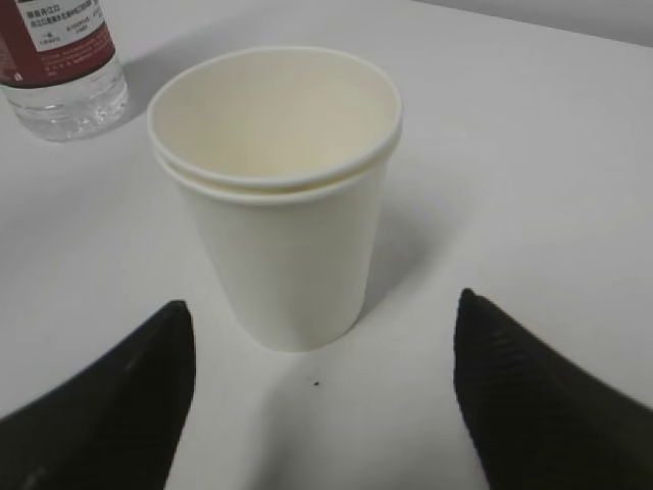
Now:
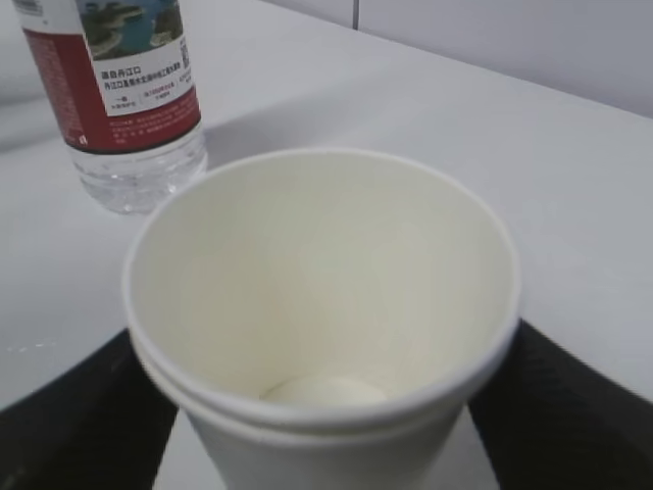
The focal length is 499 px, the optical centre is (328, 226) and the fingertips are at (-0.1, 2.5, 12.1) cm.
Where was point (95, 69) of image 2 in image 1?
[21, 10]
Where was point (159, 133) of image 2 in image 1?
[83, 63]
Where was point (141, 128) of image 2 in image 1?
[68, 59]
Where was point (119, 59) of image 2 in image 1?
[40, 0]
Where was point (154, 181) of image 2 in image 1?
[85, 108]
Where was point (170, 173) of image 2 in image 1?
[98, 100]
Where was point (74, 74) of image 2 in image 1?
[3, 16]
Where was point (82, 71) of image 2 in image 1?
[9, 13]
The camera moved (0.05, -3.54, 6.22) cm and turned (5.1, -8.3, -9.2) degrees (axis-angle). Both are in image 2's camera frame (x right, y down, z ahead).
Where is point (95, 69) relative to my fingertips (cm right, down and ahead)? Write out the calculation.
In image 1: (21, 10)
Lens distortion: small
Corrected for the turn = (21, 10) rotated by (-5.1, 8.3, 9.2) degrees = (152, 38)
Disparity in x = 152 - 95 = 57 px
Pixels from centre = 152 - 328 = -176 px
Depth = (focal length × move right - pixels from centre × move ahead) / disparity = (499 × 0.05 - (-176) × 6.22) / 57 = (24.95 - (-1094.72)) / 57 = 1119.67 / 57 = 19.6 cm
Right of the camera = (x - centre x) × depth / focal length = (95 - 328) × 19.6 / 499 = -9.2 cm
Down from the camera = (y - centre y) × depth / focal length = (69 - 226) × 19.6 / 499 = -6.2 cm
Offset = (right, down, depth) - fingertips = (-9.2, -6.2, 19.6) - (-0.1, 2.5, 12.1) = (-9.1, -8.7, 7.5) cm
Between the fingers? no
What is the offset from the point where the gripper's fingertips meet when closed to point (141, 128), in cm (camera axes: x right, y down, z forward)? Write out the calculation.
In image 1: (68, 59)
Lens distortion: too large to triangulate
Depth ≈ 22.0 cm
Right of the camera = (x - centre x) × depth / focal length = (141 - 328) × 22.0 / 499 = -8.2 cm
Down from the camera = (y - centre y) × depth / focal length = (128 - 226) × 22.0 / 499 = -4.3 cm
Offset = (right, down, depth) - fingertips = (-8.2, -4.3, 22.0) - (-0.1, 2.5, 12.1) = (-8.1, -6.8, 9.9) cm
Between the fingers? no
